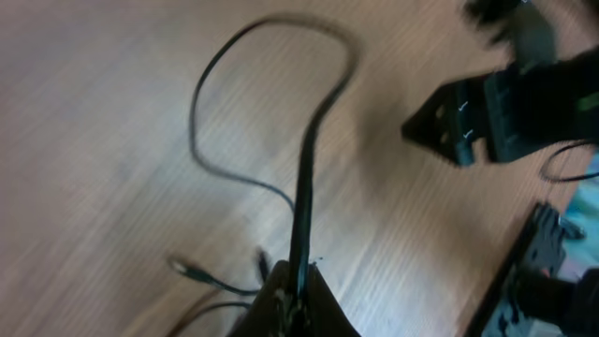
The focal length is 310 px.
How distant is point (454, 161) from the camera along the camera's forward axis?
23.7 cm

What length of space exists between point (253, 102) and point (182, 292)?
9.33 inches

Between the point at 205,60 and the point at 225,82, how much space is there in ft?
0.12

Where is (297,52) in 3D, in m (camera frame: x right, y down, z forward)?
(-0.004, -0.156, 0.406)

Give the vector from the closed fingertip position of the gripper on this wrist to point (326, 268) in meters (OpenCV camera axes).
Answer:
(0.034, 0.093, 0.293)

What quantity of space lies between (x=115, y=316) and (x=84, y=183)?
144 mm

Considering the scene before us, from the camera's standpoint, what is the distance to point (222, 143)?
1.201 ft

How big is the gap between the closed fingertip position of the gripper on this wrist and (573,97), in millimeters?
204

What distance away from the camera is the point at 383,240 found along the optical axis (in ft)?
1.37

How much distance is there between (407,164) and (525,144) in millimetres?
223

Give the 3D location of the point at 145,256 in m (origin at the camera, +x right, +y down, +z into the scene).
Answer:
(-0.169, 0.096, 0.330)

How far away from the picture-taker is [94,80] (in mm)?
333

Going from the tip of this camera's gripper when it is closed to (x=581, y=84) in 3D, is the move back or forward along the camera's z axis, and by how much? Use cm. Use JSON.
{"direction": "forward", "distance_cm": 8.9}

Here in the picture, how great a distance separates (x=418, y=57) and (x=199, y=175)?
36.5 centimetres

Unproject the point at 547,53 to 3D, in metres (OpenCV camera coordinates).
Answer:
(0.182, -0.085, 0.222)

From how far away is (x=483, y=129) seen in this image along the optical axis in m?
0.22

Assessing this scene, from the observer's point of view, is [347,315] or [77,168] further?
[347,315]

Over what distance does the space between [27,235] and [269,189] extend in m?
0.25

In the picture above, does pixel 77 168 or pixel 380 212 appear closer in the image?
pixel 77 168

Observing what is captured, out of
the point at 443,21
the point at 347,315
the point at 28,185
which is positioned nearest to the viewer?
the point at 28,185

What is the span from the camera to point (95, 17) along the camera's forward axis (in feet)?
1.11

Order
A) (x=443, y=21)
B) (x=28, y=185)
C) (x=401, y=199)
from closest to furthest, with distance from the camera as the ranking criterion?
(x=28, y=185), (x=401, y=199), (x=443, y=21)

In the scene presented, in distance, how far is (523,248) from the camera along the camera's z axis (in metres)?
0.46

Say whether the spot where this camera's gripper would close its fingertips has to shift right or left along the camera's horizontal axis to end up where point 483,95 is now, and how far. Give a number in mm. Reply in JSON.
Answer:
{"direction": "right", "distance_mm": 127}

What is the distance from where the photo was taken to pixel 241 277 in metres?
0.36

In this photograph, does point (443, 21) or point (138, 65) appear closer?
point (138, 65)

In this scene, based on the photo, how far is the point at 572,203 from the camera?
534 millimetres
